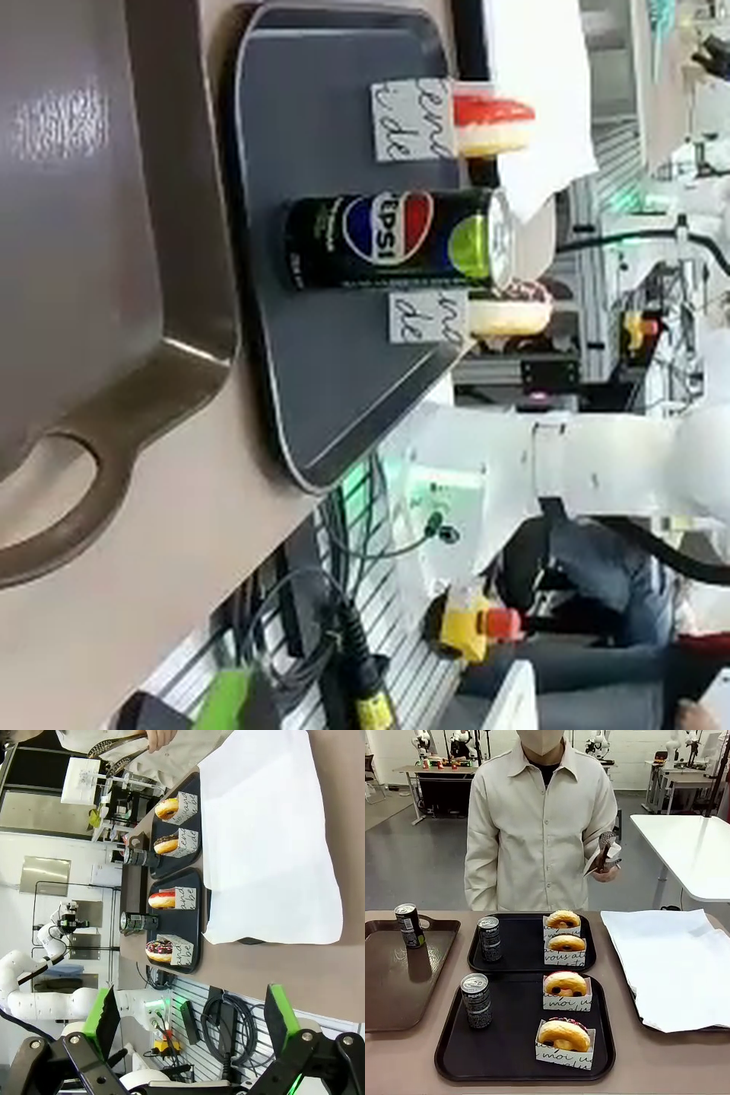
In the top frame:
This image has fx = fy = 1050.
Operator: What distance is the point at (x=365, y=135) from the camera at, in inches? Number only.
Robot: 25.6
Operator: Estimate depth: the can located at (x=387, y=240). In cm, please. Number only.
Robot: 51.8
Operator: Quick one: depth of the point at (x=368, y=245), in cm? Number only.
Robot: 52.3
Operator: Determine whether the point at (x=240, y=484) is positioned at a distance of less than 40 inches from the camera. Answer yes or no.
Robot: Yes.
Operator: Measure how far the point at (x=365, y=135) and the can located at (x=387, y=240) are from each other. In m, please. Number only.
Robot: 0.157
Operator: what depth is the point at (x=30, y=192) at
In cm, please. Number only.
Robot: 36.7
